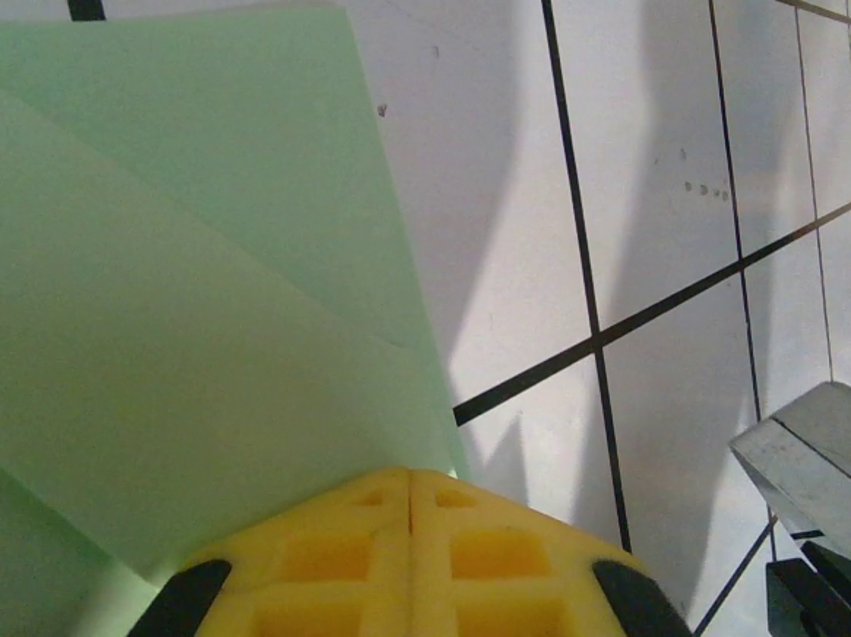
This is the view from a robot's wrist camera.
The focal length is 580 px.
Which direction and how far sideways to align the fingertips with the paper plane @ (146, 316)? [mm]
left 32 millimeters
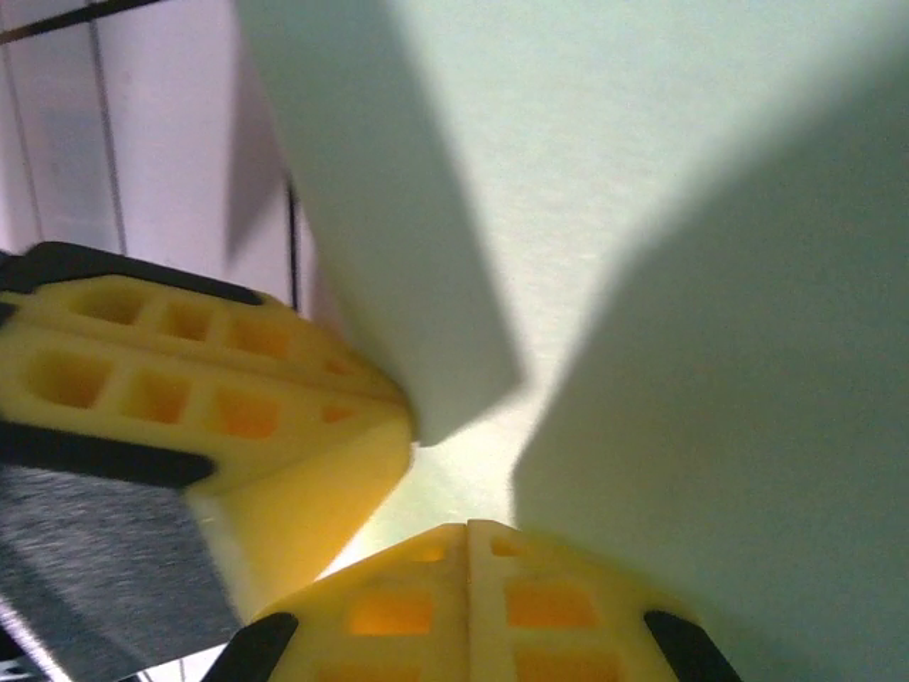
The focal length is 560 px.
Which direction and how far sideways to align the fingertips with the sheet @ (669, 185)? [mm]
right 23 millimeters
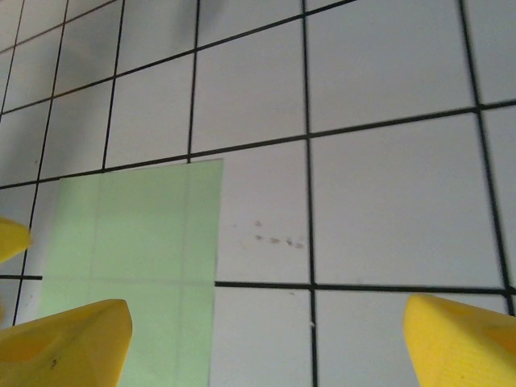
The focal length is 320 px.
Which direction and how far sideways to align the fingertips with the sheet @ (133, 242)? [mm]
left 107 millimeters
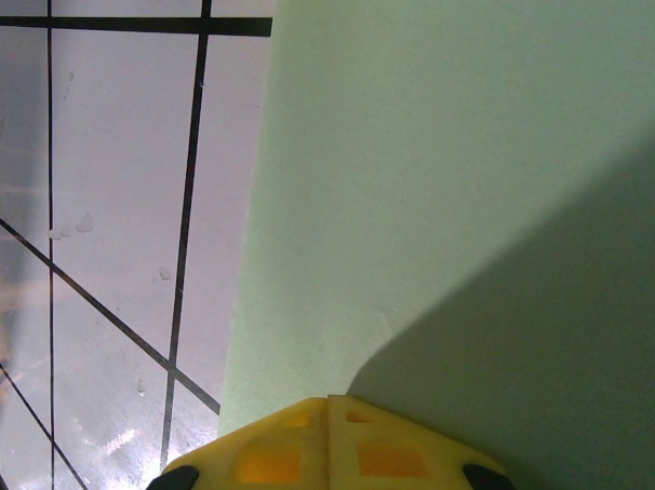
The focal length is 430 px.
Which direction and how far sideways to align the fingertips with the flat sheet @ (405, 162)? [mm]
right 14 millimeters
